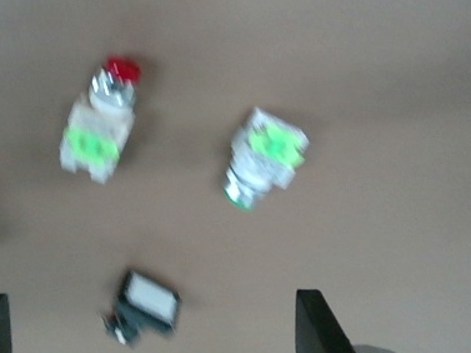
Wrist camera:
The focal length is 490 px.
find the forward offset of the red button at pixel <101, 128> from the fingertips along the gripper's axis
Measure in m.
About 0.154 m.
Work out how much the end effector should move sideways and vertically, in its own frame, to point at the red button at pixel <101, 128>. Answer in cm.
4.5 cm left, 4.3 cm up.
